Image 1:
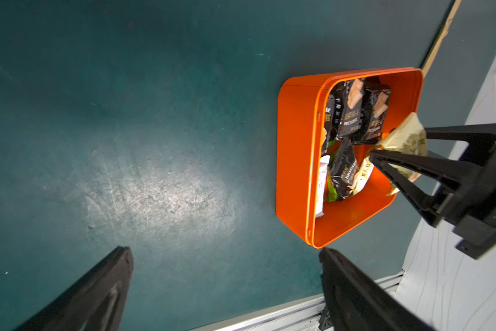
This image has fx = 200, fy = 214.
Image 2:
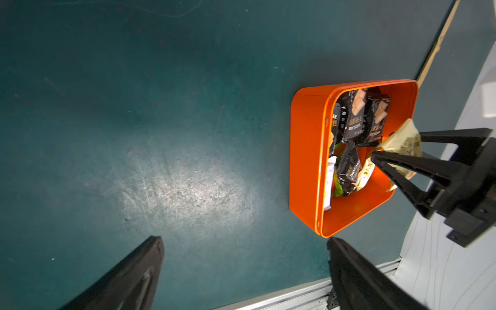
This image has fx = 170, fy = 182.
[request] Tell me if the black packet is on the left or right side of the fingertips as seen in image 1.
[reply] right
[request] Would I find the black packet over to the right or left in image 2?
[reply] right
